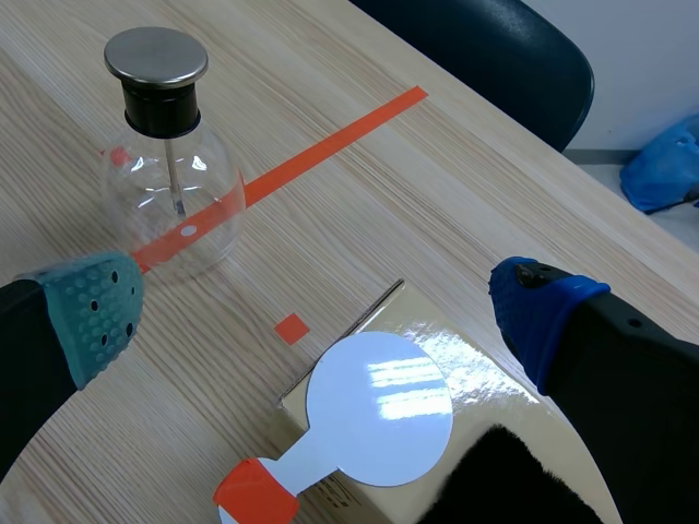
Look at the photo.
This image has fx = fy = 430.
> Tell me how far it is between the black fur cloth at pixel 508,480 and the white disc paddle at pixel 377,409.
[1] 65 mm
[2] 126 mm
[1]
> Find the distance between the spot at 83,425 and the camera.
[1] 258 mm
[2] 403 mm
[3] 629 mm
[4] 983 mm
[1]
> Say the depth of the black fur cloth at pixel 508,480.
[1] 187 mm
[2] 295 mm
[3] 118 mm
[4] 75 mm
[1]
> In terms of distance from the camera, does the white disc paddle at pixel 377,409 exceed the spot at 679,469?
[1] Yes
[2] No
[1]
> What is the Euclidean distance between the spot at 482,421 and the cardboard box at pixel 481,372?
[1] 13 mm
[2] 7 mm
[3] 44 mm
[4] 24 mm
[4]
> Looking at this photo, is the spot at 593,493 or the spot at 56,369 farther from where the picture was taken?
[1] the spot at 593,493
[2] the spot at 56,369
[1]
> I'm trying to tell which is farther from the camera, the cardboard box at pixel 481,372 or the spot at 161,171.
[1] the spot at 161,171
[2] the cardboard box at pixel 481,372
[1]
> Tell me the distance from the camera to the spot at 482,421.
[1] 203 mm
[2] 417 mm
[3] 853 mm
[1]
